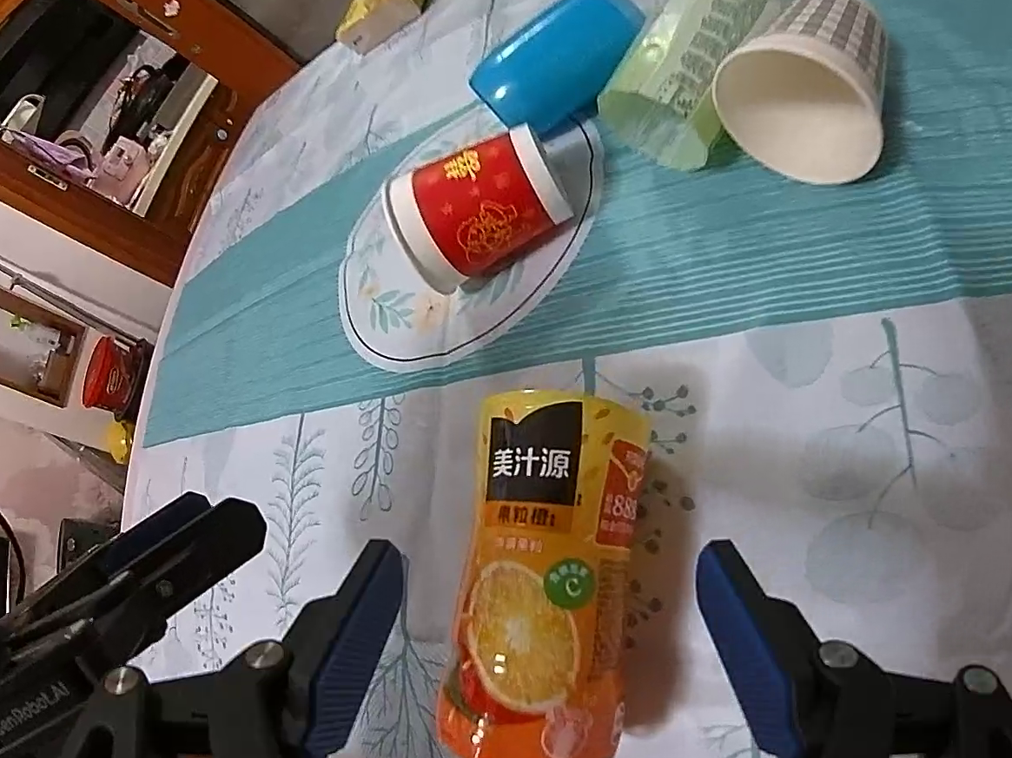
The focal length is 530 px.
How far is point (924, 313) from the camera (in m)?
0.16
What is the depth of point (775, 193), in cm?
20.8
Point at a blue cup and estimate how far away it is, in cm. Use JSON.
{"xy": [554, 66], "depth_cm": 24.2}
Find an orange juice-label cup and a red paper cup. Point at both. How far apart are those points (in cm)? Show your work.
Orange juice-label cup: pixel (530, 697), depth ~ 13.8 cm
Red paper cup: pixel (472, 207), depth ~ 22.6 cm
Difference across the image ~ 17.6 cm
Depth difference = 22.6 - 13.8 = 8.8 cm
Total distance = sqrt(difference across the image**2 + depth difference**2) = sqrt(17.6**2 + 8.8**2) = 19.7 cm
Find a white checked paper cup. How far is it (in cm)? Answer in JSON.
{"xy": [800, 94], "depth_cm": 16.8}
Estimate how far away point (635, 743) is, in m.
0.17
